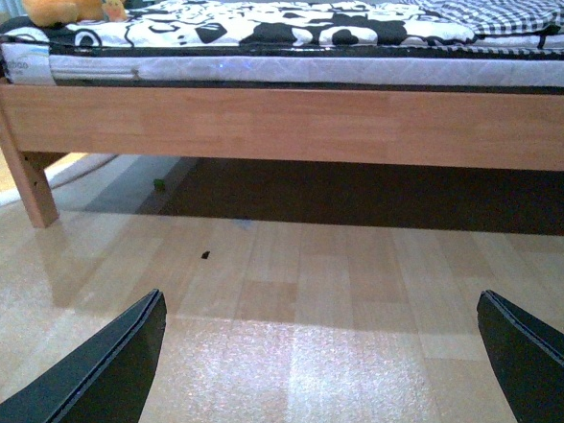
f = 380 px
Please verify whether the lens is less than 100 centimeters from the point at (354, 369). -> yes
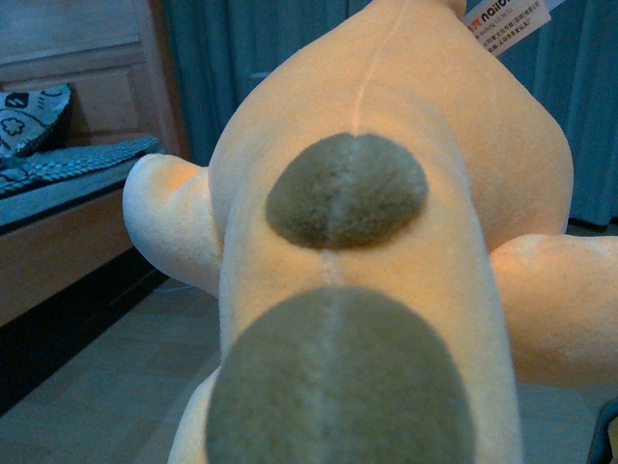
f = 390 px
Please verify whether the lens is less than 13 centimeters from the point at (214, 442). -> yes
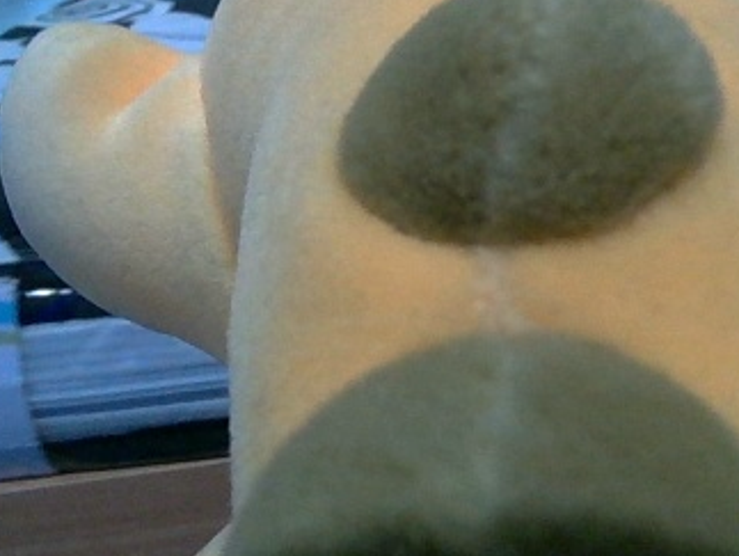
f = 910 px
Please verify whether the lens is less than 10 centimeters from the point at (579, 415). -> yes
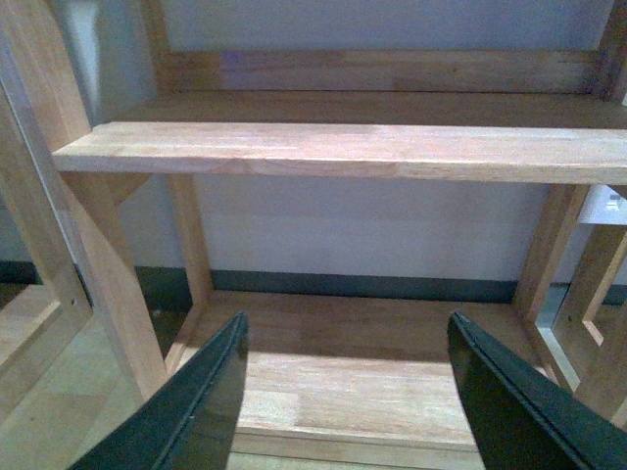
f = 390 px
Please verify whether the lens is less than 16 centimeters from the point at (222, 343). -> yes
